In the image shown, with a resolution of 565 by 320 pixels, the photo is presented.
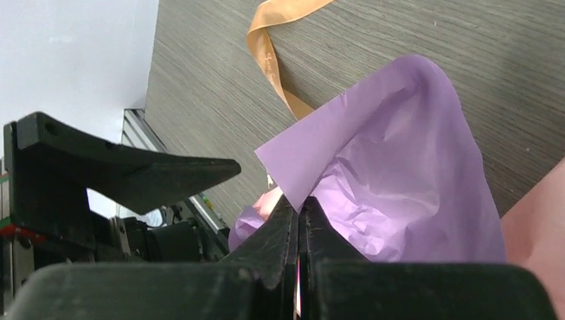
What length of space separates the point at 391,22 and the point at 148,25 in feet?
1.442

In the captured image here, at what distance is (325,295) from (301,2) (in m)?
0.325

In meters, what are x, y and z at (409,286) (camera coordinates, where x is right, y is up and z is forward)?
(0.011, -0.011, 0.032)

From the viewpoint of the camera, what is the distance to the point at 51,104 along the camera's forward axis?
2.012 ft

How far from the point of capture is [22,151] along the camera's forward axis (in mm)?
185

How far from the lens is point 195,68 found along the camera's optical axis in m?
0.481

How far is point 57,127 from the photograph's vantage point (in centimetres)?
19.7

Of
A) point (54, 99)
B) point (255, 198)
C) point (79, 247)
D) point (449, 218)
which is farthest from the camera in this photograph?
point (54, 99)

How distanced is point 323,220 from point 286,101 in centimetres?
23.6

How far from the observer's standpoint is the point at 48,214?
18.2 centimetres

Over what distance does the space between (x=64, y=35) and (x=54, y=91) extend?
0.299 ft

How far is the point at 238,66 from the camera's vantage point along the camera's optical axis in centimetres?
40.9

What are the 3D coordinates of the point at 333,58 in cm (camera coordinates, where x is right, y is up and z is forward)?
(4.2, 8.3, 30.4)

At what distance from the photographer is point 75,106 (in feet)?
2.089

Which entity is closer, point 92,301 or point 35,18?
point 92,301

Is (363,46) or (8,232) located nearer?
(8,232)

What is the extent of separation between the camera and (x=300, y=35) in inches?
13.00

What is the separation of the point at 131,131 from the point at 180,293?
2.272 feet

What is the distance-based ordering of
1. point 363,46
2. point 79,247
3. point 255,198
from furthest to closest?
point 255,198 > point 363,46 > point 79,247

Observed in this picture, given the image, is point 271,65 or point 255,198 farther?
point 255,198

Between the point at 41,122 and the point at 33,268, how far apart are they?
70mm

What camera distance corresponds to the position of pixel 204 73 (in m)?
0.465

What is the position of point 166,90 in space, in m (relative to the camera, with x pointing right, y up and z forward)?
(-0.166, 0.101, 0.553)
